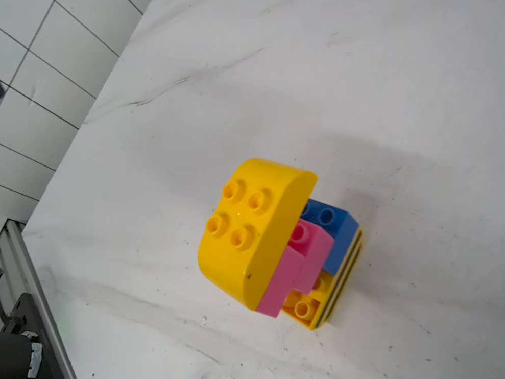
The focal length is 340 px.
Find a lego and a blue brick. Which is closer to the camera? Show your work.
Lego: at (252, 223), depth ≈ 15.0 cm
Blue brick: at (330, 217), depth ≈ 18.7 cm
Comparison: 15.0 < 18.7
Closer to the camera: lego
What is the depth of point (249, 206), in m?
0.153
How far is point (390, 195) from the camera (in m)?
0.210
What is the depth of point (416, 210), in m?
0.198
